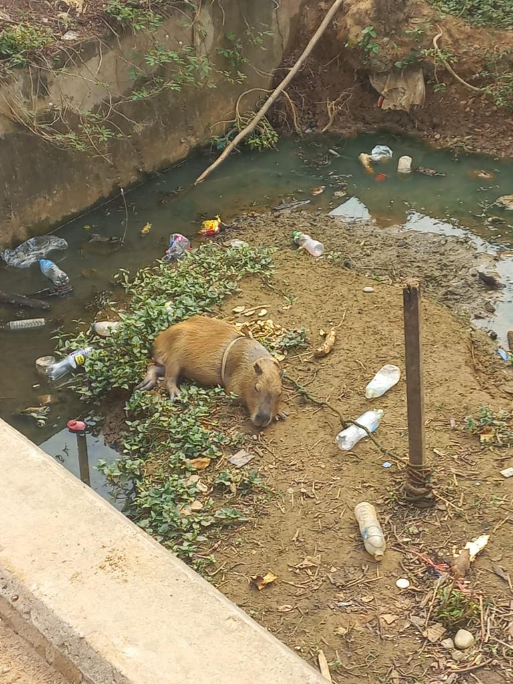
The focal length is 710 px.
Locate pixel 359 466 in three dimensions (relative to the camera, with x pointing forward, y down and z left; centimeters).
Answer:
(469, 83, -68)

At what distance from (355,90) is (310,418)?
642 cm

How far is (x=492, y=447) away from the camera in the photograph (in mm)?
4645

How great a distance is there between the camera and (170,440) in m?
4.99

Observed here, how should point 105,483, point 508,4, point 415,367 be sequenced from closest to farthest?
point 415,367 < point 105,483 < point 508,4

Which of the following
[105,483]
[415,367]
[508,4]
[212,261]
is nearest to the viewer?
[415,367]

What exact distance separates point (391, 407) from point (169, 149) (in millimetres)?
5432

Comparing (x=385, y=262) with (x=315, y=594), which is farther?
(x=385, y=262)

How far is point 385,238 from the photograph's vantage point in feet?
24.7

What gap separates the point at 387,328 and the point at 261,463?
1.84 meters

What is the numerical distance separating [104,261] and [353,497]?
431 cm

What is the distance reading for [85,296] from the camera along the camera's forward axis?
709 cm

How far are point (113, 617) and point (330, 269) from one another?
4.98m

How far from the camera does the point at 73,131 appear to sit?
7.84 meters

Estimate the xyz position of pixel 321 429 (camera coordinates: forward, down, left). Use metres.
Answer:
(5.03, 0.63, -0.46)

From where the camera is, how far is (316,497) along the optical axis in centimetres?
450

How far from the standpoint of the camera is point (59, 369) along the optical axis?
238 inches

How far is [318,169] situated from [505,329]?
3.93 metres

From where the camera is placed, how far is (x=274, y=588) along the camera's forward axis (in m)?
3.96

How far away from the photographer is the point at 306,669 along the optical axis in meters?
2.29

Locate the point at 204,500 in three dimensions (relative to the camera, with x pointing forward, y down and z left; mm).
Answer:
(4531, 1019, 337)

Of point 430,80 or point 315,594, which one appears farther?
point 430,80

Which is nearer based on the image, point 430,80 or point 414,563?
point 414,563
